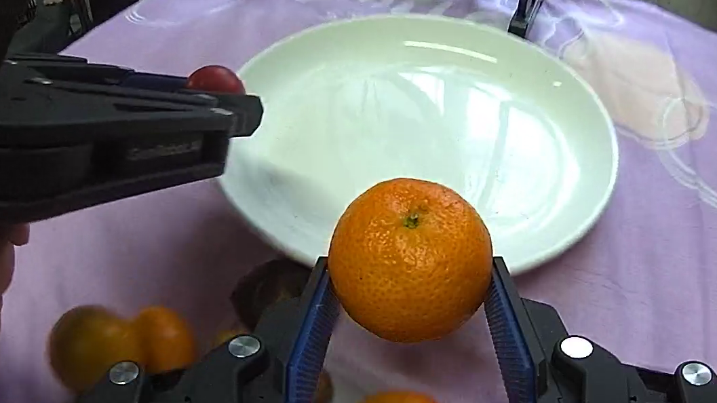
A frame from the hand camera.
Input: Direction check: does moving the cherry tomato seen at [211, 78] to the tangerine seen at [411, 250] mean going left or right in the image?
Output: right
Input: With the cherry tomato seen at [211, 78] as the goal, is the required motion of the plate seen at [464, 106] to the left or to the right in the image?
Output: left
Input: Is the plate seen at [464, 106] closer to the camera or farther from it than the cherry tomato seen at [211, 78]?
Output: farther
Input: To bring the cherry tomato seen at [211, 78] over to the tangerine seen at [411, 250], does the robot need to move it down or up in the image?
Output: down
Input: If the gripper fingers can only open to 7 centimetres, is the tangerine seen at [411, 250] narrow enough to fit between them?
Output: yes
